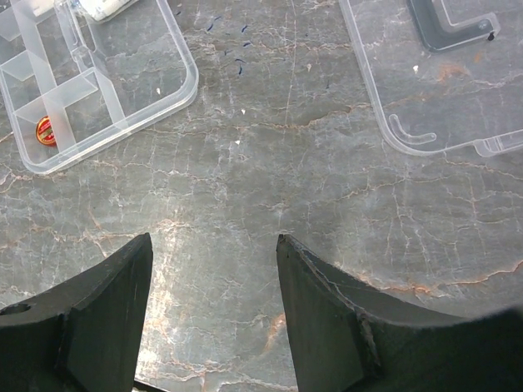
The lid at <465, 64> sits 22.1 cm from the gripper's fingertips.
